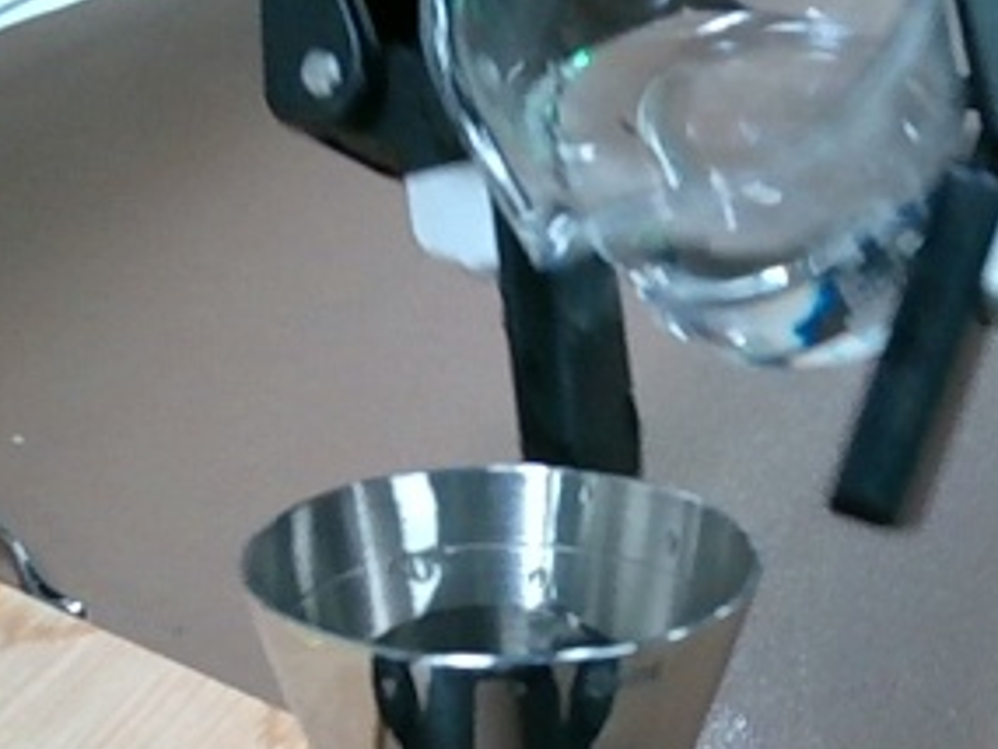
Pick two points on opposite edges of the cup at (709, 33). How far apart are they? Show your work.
Physical size ~ 5.9 cm
Endpoints: (425, 33), (954, 33)
Size in the image = 954 - 425 = 529 px
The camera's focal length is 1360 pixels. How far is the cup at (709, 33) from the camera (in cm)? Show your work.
Distance = focal length * physical size / size in the image = 1360 * 5.9 / 529 = 15.2 cm
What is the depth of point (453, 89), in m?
0.157
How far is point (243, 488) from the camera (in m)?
0.325
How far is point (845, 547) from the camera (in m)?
0.344
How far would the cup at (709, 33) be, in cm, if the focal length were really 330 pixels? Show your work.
Distance = focal length * physical size / size in the image = 330 * 5.9 / 529 = 3.7 cm
